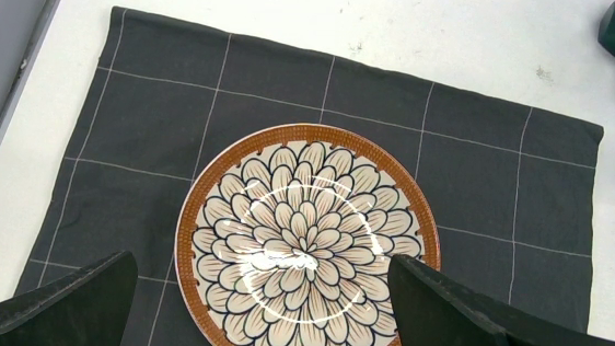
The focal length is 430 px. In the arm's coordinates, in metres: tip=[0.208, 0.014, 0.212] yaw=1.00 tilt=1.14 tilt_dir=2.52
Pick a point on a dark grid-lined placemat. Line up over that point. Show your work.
Dark grid-lined placemat: at (502, 170)
Going straight down, the gripper lands at: (244, 296)
Offset right in the image: about 0.236 m
Offset up in the image: about 0.119 m
Image right, in the arm's axes = (cos(yaw), sin(yaw)) = (cos(1.00), sin(1.00)) = (0.540, 0.841)
Image up, in the arm's axes = (-sin(yaw), cos(yaw)) = (-0.841, 0.540)
Move = offset right * image right + offset up * image up = 0.236 * (0.540, 0.841) + 0.119 * (-0.841, 0.540) = (0.027, 0.263) m
New position = tip + move = (0.208, 0.014) + (0.027, 0.263) = (0.235, 0.277) m
Distance to move = sqrt(0.027^2 + 0.263^2) = 0.264 m
Already lined up (within 0.02 m)? 0.264 >= 0.02, so no
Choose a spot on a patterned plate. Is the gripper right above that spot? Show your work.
Patterned plate: at (293, 222)
Going straight down, the gripper lands at: (244, 296)
Offset right in the image: about 0.040 m
Offset up in the image: about 0.061 m
Image right, in the arm's axes = (cos(yaw), sin(yaw)) = (cos(1.00), sin(1.00)) = (0.540, 0.841)
Image up, in the arm's axes = (-sin(yaw), cos(yaw)) = (-0.841, 0.540)
Move = offset right * image right + offset up * image up = 0.040 * (0.540, 0.841) + 0.061 * (-0.841, 0.540) = (-0.030, 0.067) m
New position = tip + move = (0.208, 0.014) + (-0.030, 0.067) = (0.178, 0.081) m
Distance to move = sqrt((-0.030)^2 + 0.067^2) = 0.073 m
Lined up (within 0.02 m)? 0.073 >= 0.02, so no
